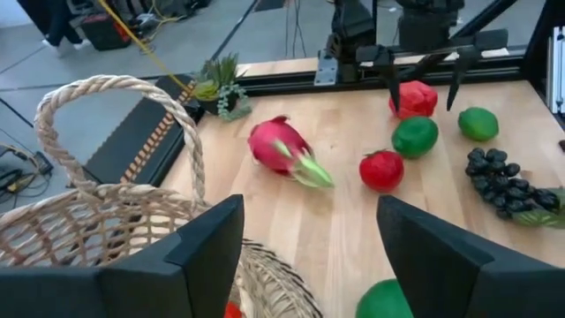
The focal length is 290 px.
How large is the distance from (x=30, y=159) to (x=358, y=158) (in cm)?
273.9

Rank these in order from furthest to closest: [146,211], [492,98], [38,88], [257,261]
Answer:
[38,88], [492,98], [257,261], [146,211]

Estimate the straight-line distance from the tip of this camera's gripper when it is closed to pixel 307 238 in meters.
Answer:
0.336

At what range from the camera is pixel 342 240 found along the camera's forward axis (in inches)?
16.41

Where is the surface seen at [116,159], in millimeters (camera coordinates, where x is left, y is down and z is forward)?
(1232, -17, 2084)

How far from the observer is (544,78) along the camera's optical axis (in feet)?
1.759

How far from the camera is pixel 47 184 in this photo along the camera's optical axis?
2.081m

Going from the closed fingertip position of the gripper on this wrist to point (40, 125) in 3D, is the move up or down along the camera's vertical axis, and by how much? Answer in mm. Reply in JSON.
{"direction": "up", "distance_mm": 45}

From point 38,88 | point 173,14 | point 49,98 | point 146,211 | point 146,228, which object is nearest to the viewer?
point 49,98

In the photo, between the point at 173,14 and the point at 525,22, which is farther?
the point at 173,14

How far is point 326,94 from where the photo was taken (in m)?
0.685

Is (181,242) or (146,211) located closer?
(181,242)

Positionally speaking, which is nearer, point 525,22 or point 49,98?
point 49,98

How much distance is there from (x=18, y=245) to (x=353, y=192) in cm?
42.9

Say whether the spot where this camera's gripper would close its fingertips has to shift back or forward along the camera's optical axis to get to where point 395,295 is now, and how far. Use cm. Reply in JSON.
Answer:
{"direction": "forward", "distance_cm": 19.1}

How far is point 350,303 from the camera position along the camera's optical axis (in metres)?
0.355

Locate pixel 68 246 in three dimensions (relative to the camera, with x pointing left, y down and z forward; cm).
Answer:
(25.4, 9.9, 33.2)

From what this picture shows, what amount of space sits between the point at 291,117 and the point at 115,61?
12.377 ft

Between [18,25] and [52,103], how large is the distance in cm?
635.3

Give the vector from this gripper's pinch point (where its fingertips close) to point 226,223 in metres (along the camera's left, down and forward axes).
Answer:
(0.027, -0.001, -0.025)

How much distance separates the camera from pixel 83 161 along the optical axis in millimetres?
2197

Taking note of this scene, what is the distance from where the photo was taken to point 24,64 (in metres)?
4.072

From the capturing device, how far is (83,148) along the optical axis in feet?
7.610

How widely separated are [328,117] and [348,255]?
1.034 ft

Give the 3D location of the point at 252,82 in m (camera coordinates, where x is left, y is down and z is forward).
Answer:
(0.087, -0.211, 0.761)

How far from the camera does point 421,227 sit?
0.253 feet

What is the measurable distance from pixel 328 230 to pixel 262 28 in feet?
11.057
